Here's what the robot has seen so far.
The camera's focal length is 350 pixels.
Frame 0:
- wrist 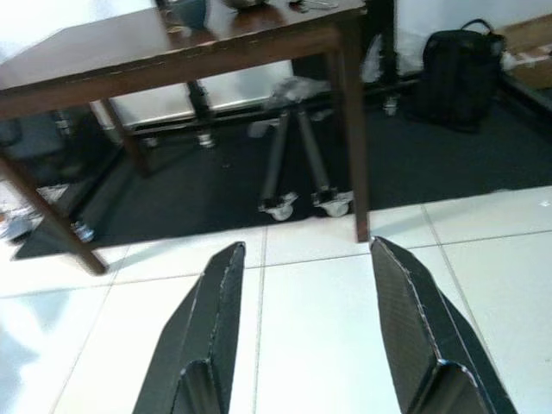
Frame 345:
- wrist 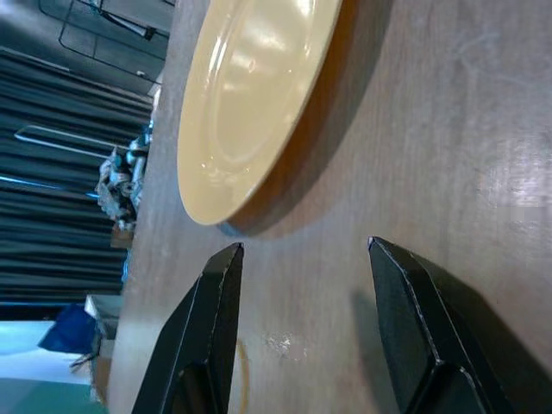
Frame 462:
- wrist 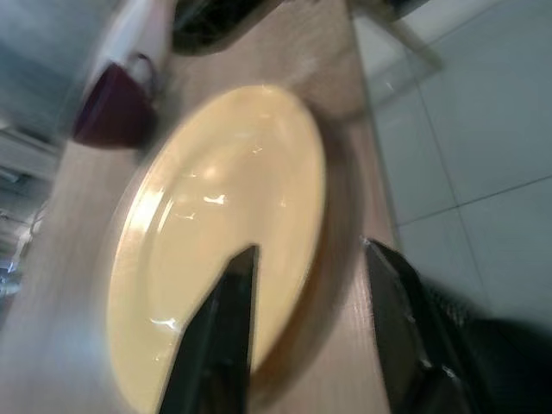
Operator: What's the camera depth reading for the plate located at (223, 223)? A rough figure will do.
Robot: 219 mm
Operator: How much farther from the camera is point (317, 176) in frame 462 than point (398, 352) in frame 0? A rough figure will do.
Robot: 82 mm
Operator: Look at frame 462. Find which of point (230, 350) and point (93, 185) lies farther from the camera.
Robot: point (93, 185)
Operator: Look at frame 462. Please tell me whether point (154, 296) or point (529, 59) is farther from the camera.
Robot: point (529, 59)
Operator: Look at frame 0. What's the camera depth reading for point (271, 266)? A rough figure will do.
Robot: 1098 mm
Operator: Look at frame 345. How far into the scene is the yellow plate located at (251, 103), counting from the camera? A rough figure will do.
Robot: 214 mm
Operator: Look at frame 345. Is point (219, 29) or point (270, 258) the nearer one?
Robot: point (270, 258)
